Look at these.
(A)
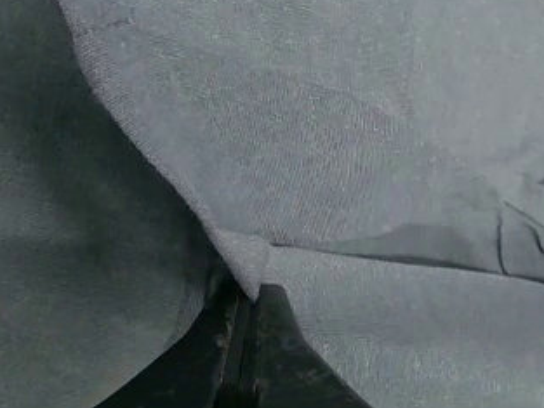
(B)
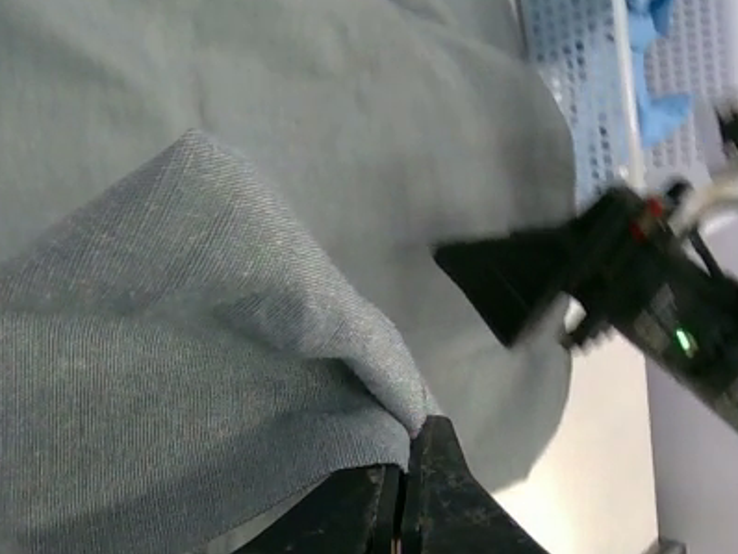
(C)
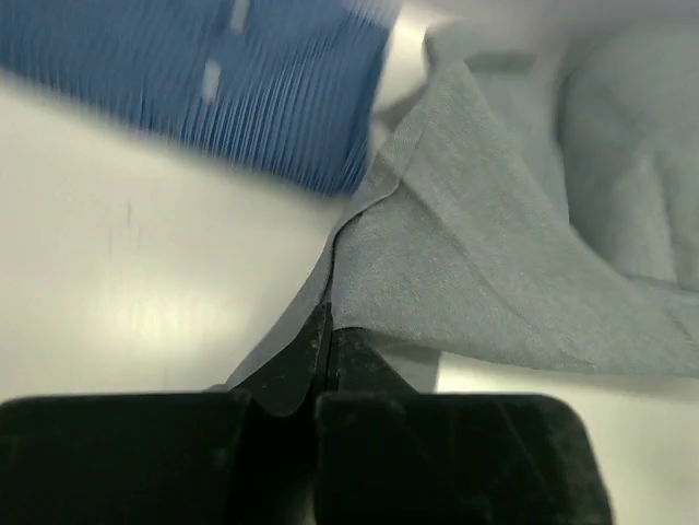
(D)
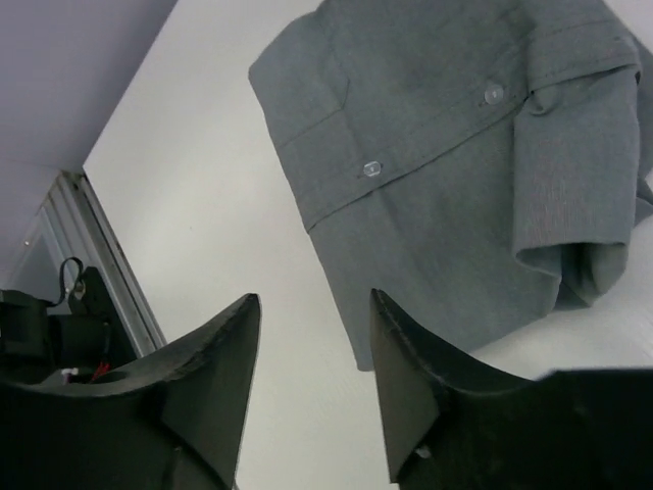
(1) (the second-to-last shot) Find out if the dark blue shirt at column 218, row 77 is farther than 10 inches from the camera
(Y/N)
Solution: Y
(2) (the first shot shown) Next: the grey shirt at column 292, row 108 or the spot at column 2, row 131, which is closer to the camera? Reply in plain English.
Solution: The spot at column 2, row 131 is the nearer one.
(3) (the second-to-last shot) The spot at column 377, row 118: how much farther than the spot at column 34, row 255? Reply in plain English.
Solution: That's about 5.0 inches.
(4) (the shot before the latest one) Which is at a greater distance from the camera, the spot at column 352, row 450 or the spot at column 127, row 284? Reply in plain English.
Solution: The spot at column 127, row 284 sits farther back.
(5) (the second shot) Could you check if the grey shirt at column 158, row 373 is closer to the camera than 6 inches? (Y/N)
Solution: Y
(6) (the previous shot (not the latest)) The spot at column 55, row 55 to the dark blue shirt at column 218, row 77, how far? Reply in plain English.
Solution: Best guess: 4.8 inches.
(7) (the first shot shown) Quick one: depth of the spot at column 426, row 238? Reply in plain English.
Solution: Somewhere near 9.0 inches.
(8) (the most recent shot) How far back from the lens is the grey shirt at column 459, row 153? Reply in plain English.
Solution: It's roughly 9.7 inches from the lens.
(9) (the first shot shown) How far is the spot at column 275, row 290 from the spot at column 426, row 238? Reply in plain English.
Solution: It's about 4.2 inches.
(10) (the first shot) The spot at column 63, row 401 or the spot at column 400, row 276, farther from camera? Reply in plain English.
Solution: The spot at column 400, row 276 lies farther out.
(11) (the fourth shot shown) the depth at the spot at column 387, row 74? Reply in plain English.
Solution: I'd estimate 11.0 inches.
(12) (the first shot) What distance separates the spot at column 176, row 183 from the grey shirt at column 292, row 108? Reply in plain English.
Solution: Around 1.6 inches.
